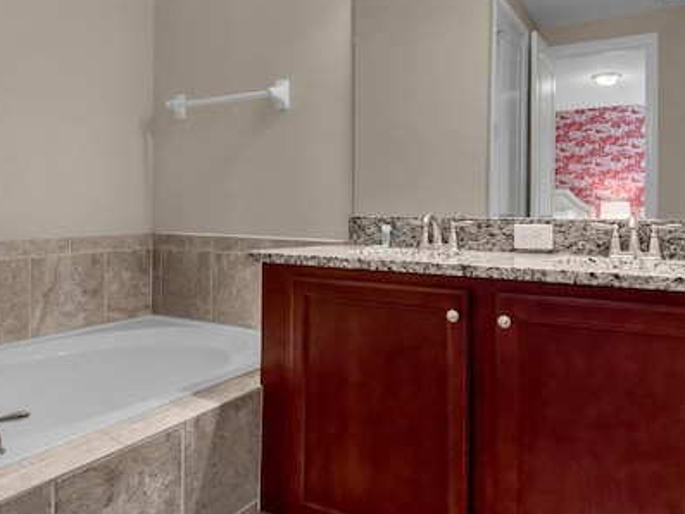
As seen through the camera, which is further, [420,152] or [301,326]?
[420,152]

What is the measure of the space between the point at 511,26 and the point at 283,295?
115 centimetres

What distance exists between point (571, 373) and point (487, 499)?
376mm

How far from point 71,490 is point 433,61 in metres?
1.62

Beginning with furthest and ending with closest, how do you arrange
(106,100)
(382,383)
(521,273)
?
(106,100) > (382,383) > (521,273)

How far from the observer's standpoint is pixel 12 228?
215 centimetres

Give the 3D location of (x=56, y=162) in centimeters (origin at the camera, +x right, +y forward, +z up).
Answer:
(-115, 228, 39)

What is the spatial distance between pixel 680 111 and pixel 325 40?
1.27 meters

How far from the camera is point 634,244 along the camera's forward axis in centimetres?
156

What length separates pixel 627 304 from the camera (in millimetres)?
1163

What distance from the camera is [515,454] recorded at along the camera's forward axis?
1.32 metres

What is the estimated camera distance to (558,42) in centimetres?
173

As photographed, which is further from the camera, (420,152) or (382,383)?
(420,152)

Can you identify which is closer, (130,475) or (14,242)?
(130,475)

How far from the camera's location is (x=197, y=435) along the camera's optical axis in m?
1.53

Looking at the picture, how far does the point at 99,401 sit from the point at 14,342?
0.38 meters

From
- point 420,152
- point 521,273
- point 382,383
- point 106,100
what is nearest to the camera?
point 521,273

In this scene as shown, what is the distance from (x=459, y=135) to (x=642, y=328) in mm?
957

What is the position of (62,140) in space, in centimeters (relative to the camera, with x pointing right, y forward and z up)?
(-114, 229, 48)

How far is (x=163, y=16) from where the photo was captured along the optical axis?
8.49 feet

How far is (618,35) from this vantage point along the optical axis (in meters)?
1.64

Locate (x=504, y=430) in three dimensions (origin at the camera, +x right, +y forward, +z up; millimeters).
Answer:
(380, 1325, -399)

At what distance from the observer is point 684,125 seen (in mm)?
1560
